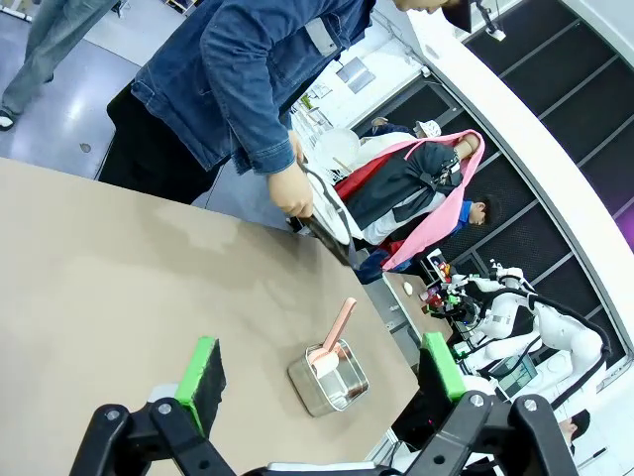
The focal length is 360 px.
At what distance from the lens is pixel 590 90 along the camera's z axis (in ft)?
10.353

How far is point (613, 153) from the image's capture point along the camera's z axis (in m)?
3.036

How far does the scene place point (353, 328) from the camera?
0.962 metres

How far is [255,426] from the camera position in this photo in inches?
18.38

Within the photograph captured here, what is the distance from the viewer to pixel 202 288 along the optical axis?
56.8 centimetres

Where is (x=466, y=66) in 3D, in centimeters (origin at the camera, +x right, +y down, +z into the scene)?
(196.6, -231.4, 405.6)

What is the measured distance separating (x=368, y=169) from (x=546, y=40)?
12.161 ft

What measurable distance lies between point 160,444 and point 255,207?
9.165 ft

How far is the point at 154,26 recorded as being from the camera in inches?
124.95

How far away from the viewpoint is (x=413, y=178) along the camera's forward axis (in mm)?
1963

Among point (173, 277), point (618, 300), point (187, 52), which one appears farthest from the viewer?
point (618, 300)

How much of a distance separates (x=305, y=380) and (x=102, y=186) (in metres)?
0.465

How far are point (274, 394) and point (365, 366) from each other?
0.385 m

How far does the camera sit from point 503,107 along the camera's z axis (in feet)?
12.440

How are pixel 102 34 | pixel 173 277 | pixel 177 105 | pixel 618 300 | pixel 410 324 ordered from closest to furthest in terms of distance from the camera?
pixel 173 277 → pixel 177 105 → pixel 410 324 → pixel 102 34 → pixel 618 300

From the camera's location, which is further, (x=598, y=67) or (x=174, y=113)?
(x=598, y=67)

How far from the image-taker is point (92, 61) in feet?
6.983

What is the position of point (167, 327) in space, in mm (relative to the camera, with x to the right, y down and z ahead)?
(-204, 116, 457)

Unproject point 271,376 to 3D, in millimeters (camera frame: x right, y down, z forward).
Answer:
(-74, 222, 571)

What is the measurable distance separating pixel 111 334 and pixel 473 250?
4377 millimetres

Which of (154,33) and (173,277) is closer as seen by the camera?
(173,277)

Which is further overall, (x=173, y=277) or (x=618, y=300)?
(x=618, y=300)

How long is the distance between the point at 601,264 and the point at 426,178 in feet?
9.439
